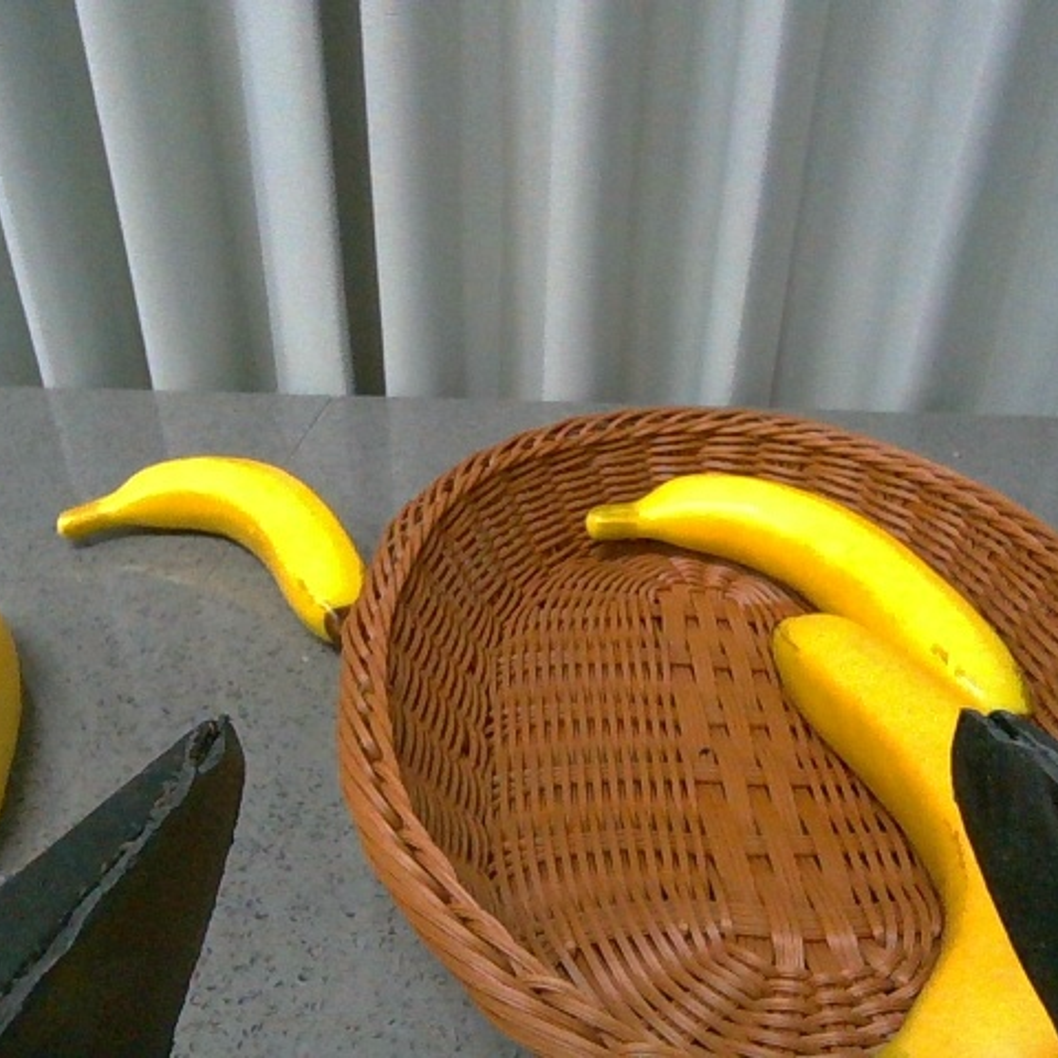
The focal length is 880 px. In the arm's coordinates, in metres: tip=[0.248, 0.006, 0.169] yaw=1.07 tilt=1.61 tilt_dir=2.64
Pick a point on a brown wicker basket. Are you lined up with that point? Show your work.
Brown wicker basket: at (602, 816)
Going straight down, the gripper lands: below the picture
Gap right in the picture ≈ 0.022 m
Gap up in the picture ≈ 0.131 m
Picture right, in the arm's axes = (cos(yaw), sin(yaw)) = (cos(1.07), sin(1.07)) = (0.480, 0.877)
Picture up, in the arm's axes = (-sin(yaw), cos(yaw)) = (-0.877, 0.480)
Move = gap right · picture right + gap up · picture up = 0.022 · (0.480, 0.877) + 0.131 · (-0.877, 0.480) = (-0.104, 0.082) m
New position = tip + move = (0.248, 0.006) + (-0.104, 0.082) = (0.144, 0.088) m
Length of the move = √((-0.104)² + 0.082²) = 0.132 m
Lined up (within 0.02 m)? 0.132 ≥ 0.02, so no
